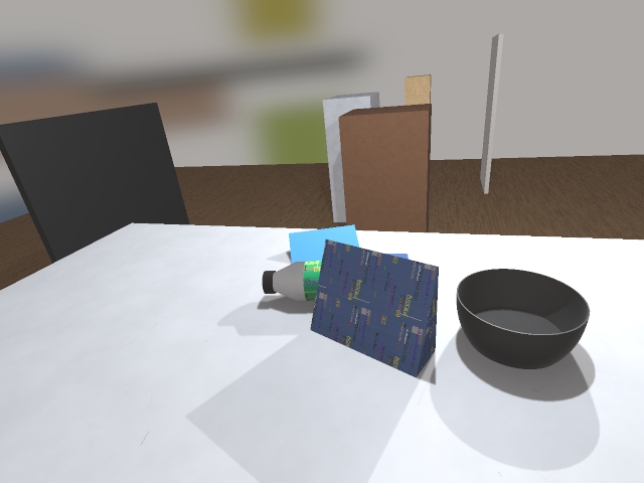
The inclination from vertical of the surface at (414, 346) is 24 degrees.
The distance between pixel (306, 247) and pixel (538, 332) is 33.8cm.
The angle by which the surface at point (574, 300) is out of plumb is 4 degrees.
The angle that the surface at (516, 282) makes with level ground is 83 degrees.
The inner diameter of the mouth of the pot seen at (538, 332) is 11.1cm.
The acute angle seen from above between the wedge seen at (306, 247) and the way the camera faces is 87 degrees.
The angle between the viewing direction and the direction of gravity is 65 degrees.
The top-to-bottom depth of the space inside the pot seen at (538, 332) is 4.4cm.
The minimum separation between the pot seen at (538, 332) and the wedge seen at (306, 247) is 19.9cm.
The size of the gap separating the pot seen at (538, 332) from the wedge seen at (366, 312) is 2.6cm.
